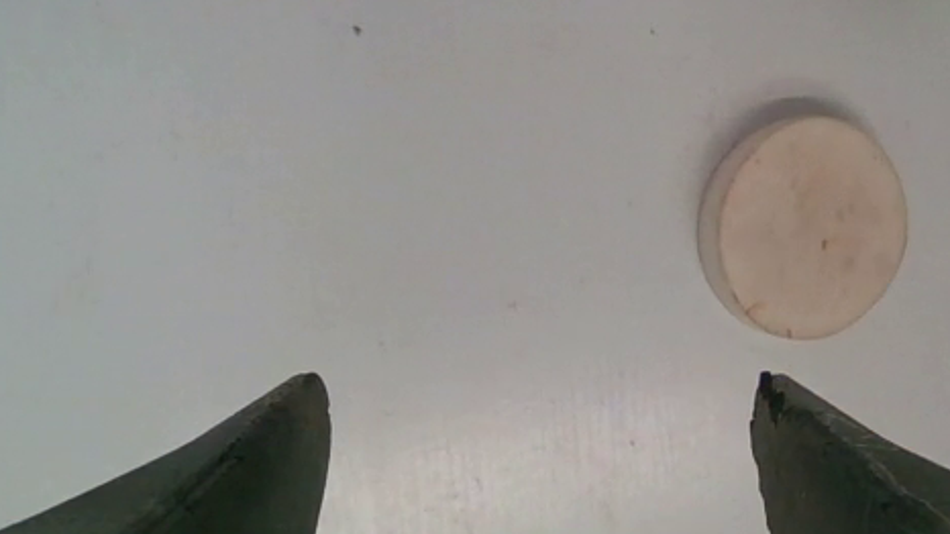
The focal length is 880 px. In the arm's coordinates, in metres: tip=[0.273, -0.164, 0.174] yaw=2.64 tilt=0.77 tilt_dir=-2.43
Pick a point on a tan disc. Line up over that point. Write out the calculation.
Tan disc: pixel (806, 221)
Going straight down, the gripper lands at: (390, 264)
Offset right in the picture ≈ 0.160 m
Offset up in the picture ≈ 0.009 m
Picture right, in the arm's axes = (cos(yaw), sin(yaw)) = (cos(2.64), sin(2.64)) = (-0.877, 0.481)
Picture up, in the arm's axes = (-sin(yaw), cos(yaw)) = (-0.481, -0.877)
Move = offset right * picture right + offset up * picture up = 0.160 * (-0.877, 0.481) + 0.009 * (-0.481, -0.877) = (-0.145, 0.069) m
Goal = tip + move = (0.273, -0.164) + (-0.145, 0.069) = (0.128, -0.095) m
Length of the move = sqrt((-0.145)^2 + 0.069^2) = 0.161 m
Already lined up (within 0.02 m)? 0.161 >= 0.02, so no
